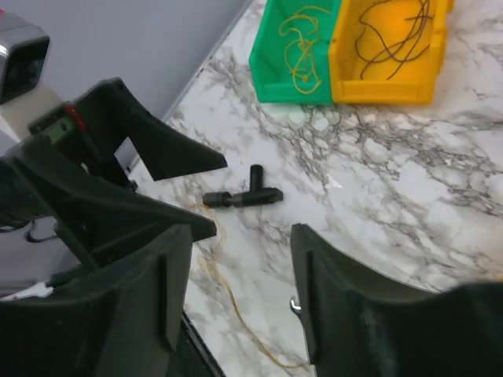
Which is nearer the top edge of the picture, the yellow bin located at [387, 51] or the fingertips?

the yellow bin located at [387, 51]

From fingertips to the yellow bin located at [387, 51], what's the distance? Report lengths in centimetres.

39.2 centimetres

